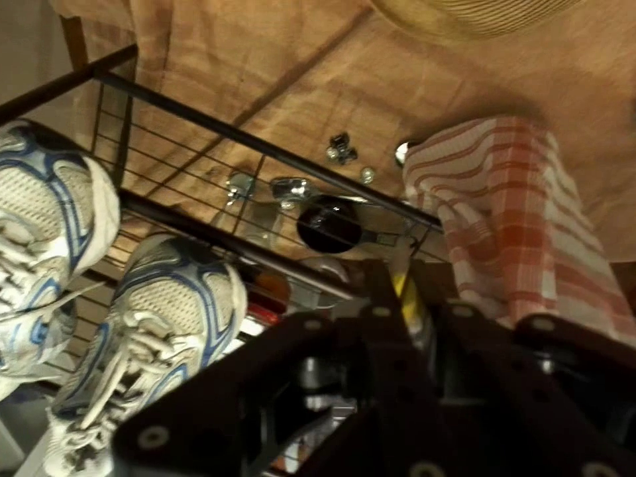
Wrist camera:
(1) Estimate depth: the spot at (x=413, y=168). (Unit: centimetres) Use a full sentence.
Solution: From the viewpoint of this photo, the spot at (x=413, y=168) is 59.2 centimetres away.
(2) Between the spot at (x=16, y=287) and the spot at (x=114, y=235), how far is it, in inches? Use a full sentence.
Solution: A straight line from the spot at (x=114, y=235) to the spot at (x=16, y=287) would be 3.0 inches long.
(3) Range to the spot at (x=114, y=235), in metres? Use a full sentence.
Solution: The distance between the lens and the spot at (x=114, y=235) is 0.378 metres.
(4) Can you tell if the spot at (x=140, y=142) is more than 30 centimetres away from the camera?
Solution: Yes
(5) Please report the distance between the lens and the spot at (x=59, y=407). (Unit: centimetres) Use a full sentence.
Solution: Along the camera's viewing axis, the spot at (x=59, y=407) is 37.0 centimetres out.
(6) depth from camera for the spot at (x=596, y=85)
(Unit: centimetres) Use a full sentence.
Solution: The spot at (x=596, y=85) has a depth from the camera of 56.9 centimetres.
